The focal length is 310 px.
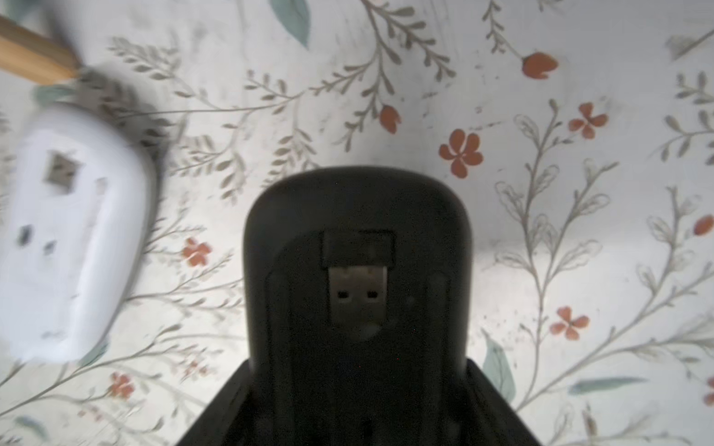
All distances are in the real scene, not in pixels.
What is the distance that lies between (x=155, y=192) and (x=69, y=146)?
33mm

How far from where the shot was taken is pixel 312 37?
0.395ft

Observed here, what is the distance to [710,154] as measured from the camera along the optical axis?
4.20 inches

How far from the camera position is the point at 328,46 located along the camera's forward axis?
0.394 feet

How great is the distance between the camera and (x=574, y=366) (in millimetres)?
132

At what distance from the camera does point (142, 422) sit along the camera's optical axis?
180 millimetres

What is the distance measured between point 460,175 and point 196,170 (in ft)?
0.383

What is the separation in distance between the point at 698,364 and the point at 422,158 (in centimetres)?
13.3

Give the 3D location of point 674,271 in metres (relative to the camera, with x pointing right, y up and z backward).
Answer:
(0.122, -0.017, -0.117)

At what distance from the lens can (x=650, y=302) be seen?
0.121m

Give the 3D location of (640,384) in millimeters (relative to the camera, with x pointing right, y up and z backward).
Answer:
(116, -61, -129)

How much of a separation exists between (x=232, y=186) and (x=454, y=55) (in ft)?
0.351

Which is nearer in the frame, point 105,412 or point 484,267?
point 484,267

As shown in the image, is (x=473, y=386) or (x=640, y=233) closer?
(x=473, y=386)

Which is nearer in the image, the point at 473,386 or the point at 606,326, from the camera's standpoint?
the point at 473,386

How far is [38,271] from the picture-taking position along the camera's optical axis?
135 mm

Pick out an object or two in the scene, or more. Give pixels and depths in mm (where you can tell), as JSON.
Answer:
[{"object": "white mouse", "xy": [64, 235], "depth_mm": 130}, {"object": "black mouse", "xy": [357, 216]}]

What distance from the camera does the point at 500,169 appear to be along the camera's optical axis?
120mm
